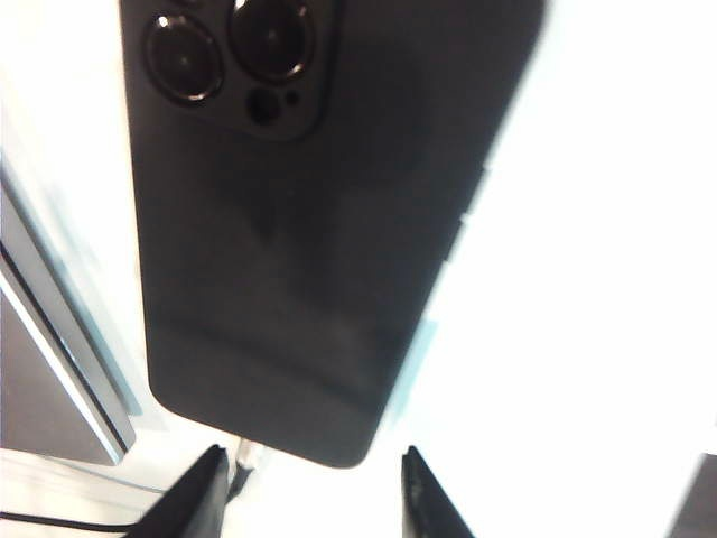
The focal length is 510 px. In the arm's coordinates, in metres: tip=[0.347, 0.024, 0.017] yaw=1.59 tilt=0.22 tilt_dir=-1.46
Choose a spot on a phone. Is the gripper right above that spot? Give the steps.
Phone: at (312, 135)
Where the gripper would land: (372, 317)
Gap right in the image: about -0.014 m
Gap up in the image: about 0.048 m
Image right, in the arm's axes = (cos(yaw), sin(yaw)) = (cos(1.59), sin(1.59)) = (-0.019, 1.000)
Image up, in the arm's axes = (-sin(yaw), cos(yaw)) = (-1.000, -0.019)
Move = gap right * image right + gap up * image up = -0.014 * (-0.019, 1.000) + 0.048 * (-1.000, -0.019) = (-0.048, -0.015) m
New position = tip + move = (0.347, 0.024) + (-0.048, -0.015) = (0.299, 0.009) m
Distance to move = sqrt((-0.048)^2 + (-0.015)^2) = 0.050 m
Lined up (within 0.02 m)? 0.050 >= 0.02, so no
